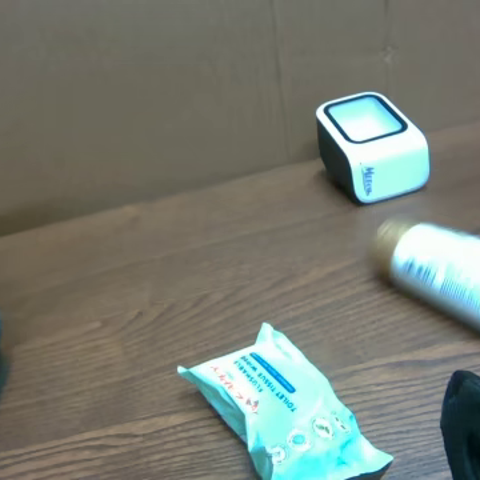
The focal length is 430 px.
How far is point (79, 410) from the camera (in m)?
0.316
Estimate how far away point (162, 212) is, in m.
0.577
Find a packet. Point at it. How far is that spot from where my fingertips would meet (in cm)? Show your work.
Where the fingertips would meet: at (204, 394), depth ≈ 9.5 cm
Packet: at (264, 387), depth ≈ 26.1 cm
Ahead = object depth - fingertip depth = 26.1 - 9.5 = 16.6 cm
Right of the fingertips ≈ 3.5 cm
Down from the fingertips ≈ 5.4 cm
Distance = √(ahead² + right² + down²) = √(16.6² + 3.5² + 5.4²) = 17.8 cm
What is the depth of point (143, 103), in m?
0.574
